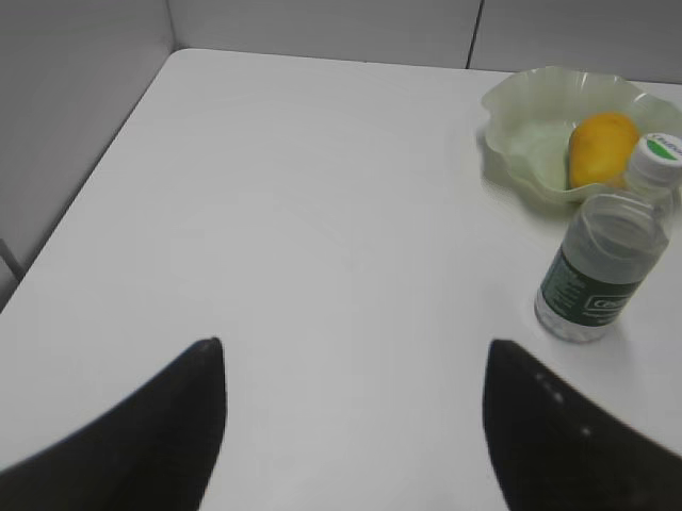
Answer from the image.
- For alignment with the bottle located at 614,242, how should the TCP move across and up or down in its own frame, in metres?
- Go 0.170 m right and 0.048 m down.
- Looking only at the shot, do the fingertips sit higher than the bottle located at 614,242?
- No.
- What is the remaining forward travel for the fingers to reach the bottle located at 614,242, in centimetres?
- Looks like 21.3 cm.
